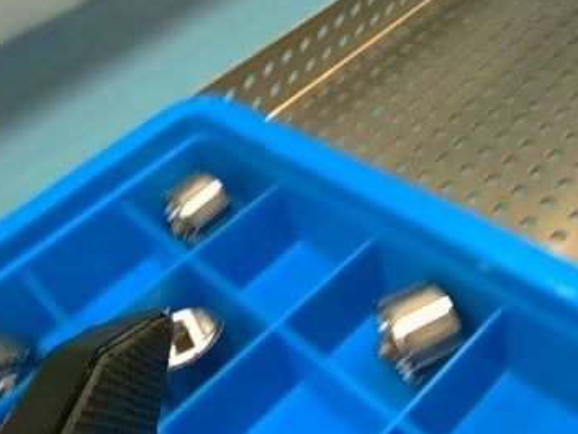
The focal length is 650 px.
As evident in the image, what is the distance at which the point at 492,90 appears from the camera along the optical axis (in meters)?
0.372

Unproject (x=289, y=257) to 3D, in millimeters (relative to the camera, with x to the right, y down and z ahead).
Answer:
(0, 19, 290)

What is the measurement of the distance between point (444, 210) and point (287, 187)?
0.256ft

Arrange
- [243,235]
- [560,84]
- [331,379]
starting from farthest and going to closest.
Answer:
[560,84] > [243,235] > [331,379]

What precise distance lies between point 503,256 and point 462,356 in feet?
0.112

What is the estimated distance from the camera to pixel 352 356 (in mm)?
247

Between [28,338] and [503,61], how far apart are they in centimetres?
30.5

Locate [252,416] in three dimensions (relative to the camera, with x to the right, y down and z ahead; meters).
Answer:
(-0.013, 0.073, 0.234)

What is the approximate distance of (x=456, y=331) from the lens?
8.62 inches

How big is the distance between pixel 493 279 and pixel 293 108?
23.1 centimetres

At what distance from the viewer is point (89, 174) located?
0.281 metres

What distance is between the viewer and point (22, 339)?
0.866 ft

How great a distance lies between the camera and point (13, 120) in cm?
49.0

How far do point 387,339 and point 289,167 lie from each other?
0.084 meters

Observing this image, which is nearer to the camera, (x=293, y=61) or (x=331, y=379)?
(x=331, y=379)

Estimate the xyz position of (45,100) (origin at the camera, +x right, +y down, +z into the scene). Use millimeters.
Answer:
(-185, -88, 499)

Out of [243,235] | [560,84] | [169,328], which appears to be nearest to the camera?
[169,328]

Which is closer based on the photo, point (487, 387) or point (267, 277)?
point (487, 387)

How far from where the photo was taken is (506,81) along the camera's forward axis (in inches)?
14.69

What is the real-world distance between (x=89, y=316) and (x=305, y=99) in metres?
0.200

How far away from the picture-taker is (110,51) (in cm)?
53.1

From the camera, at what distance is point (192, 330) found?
24.8 cm

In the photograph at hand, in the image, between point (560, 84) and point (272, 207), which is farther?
point (560, 84)
